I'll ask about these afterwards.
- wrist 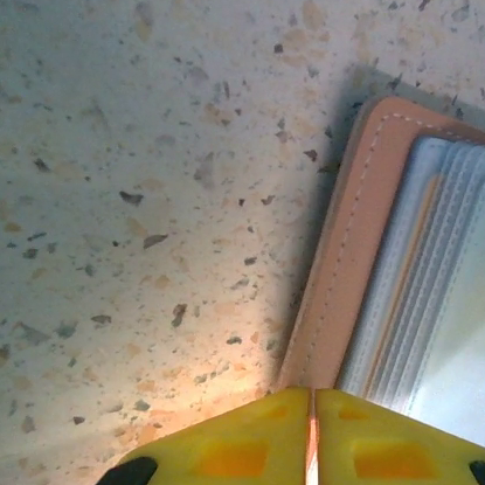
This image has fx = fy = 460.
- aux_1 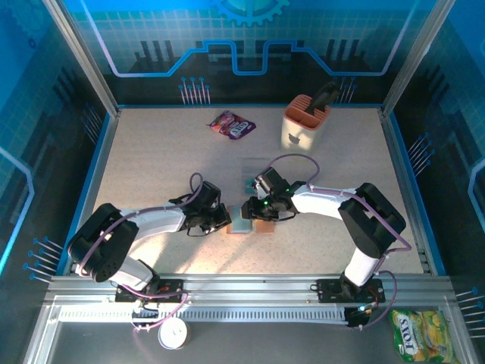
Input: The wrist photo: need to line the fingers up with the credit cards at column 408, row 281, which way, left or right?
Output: That's right.
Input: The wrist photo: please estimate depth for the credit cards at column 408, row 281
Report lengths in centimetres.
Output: The depth is 9.0 cm.
